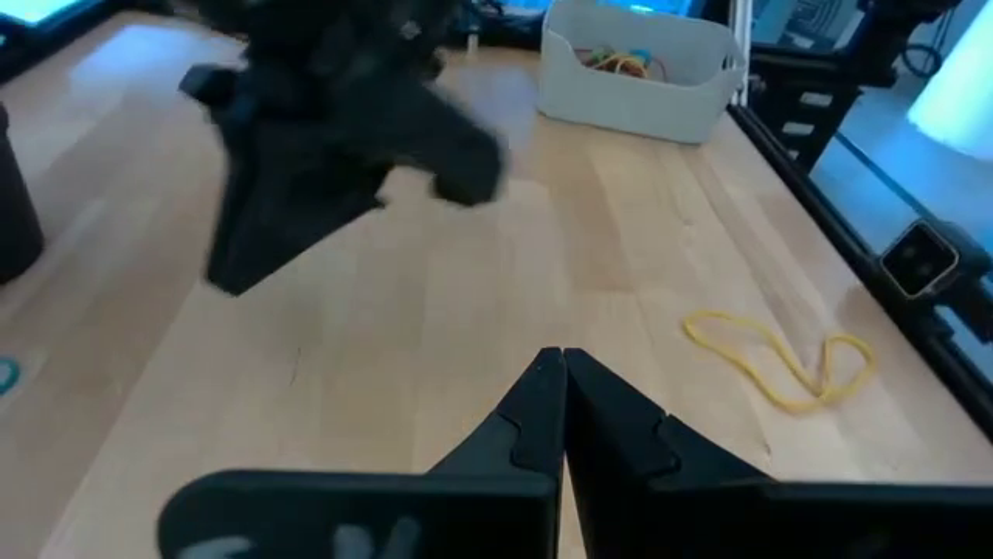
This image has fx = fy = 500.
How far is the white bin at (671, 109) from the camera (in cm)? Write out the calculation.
Physical size ≈ 18.3 cm
Opposite edges: (542, 57), (736, 88)
Apparent size = √((736 − 542)² + (88 − 57)²) = 196 px
Depth = focal length × physical size / apparent size = 500 × 18.3 / 196 = 46.7 cm
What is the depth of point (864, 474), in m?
0.261
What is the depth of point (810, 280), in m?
0.375
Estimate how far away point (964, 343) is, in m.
0.332
